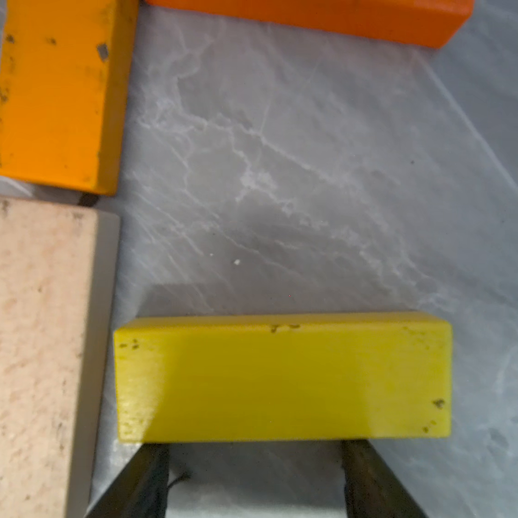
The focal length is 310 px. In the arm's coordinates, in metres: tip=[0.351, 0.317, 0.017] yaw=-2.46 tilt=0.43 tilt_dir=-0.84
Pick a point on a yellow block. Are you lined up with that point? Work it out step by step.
Yellow block: pixel (284, 377)
Spot straight below the gripper: (260, 436)
Offset right in the image ≈ 0.007 m
Offset up in the image ≈ 0.024 m
Image right, in the arm's axes = (cos(yaw), sin(yaw)) = (cos(-2.46), sin(-2.46)) = (-0.777, -0.630)
Image up, in the arm's axes = (-sin(yaw), cos(yaw)) = (0.630, -0.777)
Move = offset right × image right + offset up × image up = 0.007 × (-0.777, -0.630) + 0.024 × (0.630, -0.777) = (0.010, -0.023) m
Goal = tip + move = (0.351, 0.317) + (0.010, -0.023) = (0.361, 0.294) m
Length of the move = √(0.010² + (-0.023)²) = 0.025 m
Lined up (within 0.02 m)? 0.025 ≥ 0.02, so no
